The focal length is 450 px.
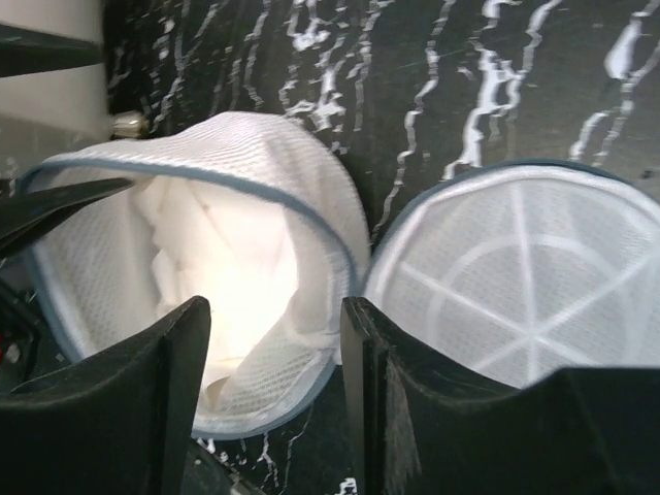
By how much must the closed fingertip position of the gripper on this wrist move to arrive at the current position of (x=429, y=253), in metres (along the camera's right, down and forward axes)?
(0.066, -0.016, 0.068)

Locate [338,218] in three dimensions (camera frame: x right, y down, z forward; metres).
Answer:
(0.004, -0.014, 0.211)

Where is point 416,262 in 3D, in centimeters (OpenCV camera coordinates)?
(4.1, 0.7, 21.7)

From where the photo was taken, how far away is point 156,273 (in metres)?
0.282

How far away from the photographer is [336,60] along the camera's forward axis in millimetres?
291

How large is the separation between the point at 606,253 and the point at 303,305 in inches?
5.33

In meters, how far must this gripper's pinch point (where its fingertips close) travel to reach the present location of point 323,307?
0.060

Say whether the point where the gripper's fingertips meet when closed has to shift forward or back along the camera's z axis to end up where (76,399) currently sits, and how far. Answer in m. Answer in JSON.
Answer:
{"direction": "back", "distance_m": 0.091}

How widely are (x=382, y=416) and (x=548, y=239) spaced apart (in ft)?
0.499

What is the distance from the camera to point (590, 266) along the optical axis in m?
0.203

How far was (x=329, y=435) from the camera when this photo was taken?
0.980 ft

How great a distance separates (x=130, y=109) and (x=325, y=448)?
0.317m

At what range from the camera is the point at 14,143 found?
28.5cm

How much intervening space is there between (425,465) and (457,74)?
9.50 inches

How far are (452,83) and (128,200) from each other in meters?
0.203

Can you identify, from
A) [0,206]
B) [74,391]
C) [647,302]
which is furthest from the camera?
[647,302]

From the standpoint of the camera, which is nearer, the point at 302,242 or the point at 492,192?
the point at 302,242

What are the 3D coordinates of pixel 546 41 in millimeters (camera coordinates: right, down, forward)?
(111, -107, 239)

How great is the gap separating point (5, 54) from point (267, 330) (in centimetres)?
18.0

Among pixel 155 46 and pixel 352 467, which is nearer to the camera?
pixel 352 467

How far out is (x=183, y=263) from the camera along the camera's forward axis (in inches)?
11.42

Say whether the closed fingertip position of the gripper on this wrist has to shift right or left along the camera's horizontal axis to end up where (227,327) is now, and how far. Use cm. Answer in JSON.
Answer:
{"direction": "left", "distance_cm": 4.3}

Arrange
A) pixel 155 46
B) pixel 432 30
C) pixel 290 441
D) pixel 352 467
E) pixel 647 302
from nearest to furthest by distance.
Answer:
pixel 647 302, pixel 432 30, pixel 352 467, pixel 290 441, pixel 155 46

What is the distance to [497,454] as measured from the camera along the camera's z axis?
4.8 centimetres

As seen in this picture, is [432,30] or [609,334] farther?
[432,30]

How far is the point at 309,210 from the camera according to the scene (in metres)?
0.178

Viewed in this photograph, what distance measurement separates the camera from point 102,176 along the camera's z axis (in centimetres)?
21.5
